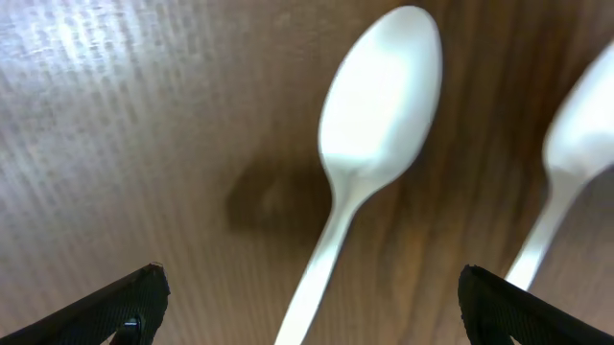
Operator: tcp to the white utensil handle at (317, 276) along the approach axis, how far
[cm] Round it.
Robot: Approximately 3 cm.
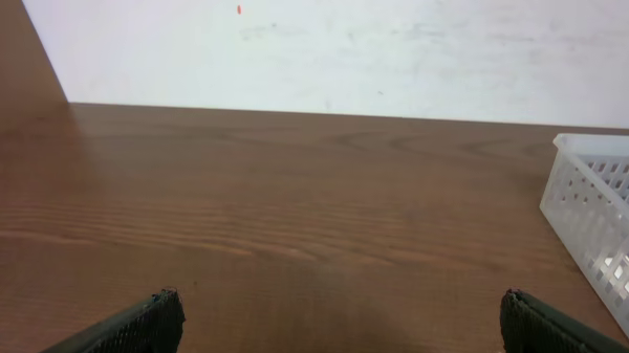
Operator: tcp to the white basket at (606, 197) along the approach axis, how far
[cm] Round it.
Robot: Approximately 18 cm.
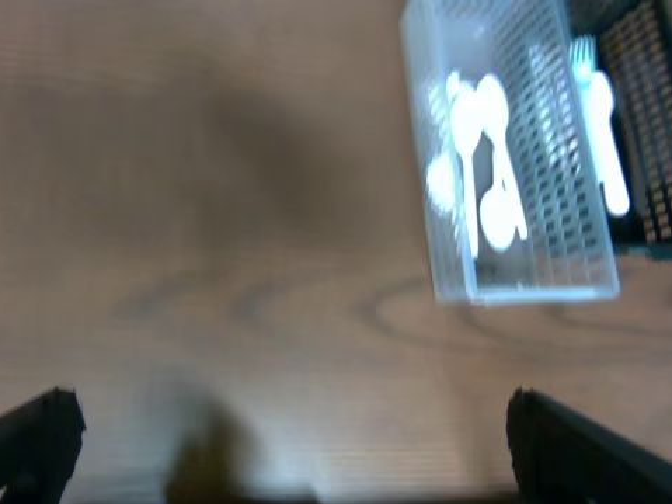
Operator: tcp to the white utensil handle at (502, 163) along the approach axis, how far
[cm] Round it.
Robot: Approximately 39 cm.
